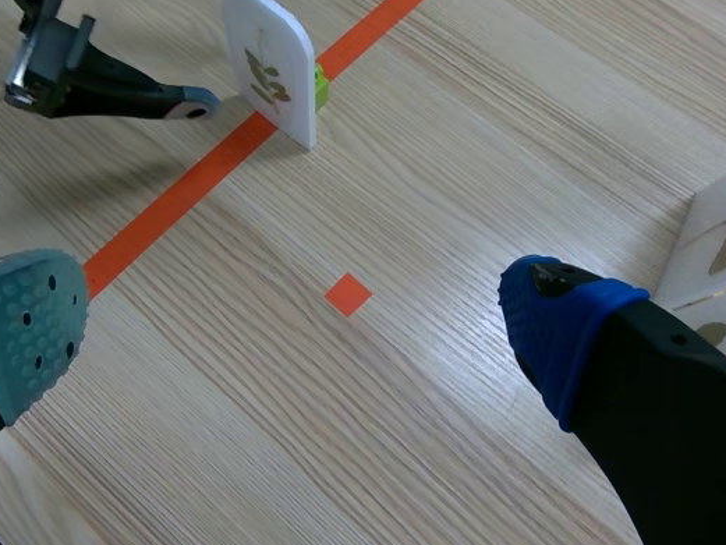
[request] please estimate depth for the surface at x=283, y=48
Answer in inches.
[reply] 10.9 inches
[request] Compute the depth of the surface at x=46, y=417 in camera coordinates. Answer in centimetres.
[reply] 28.0 centimetres
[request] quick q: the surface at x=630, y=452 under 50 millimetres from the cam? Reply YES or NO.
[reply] NO
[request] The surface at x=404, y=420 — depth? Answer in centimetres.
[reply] 29.4 centimetres
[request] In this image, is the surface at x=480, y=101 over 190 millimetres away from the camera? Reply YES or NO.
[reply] YES
